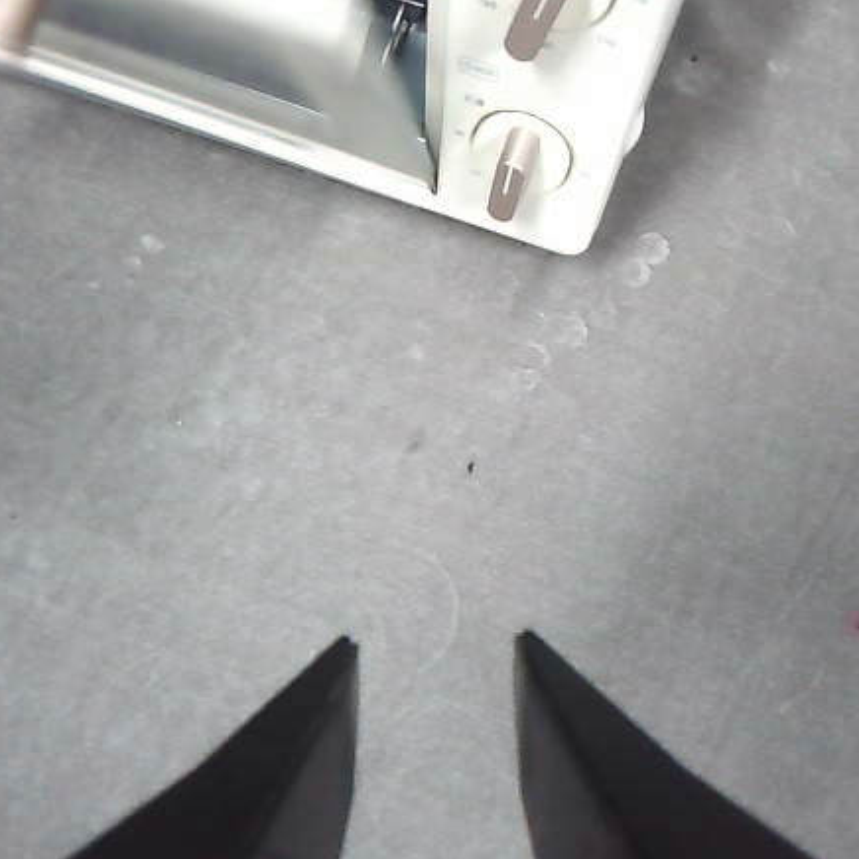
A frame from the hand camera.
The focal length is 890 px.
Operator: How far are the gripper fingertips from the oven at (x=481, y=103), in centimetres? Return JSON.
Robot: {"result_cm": 22.9}
